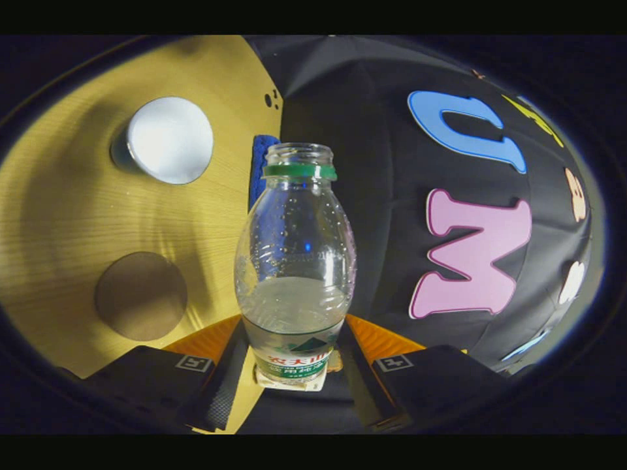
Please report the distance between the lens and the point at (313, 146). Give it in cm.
9.3
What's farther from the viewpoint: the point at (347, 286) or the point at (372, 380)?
point at (347, 286)
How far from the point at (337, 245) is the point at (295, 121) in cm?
65.5
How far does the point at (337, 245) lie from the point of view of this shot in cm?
9.9
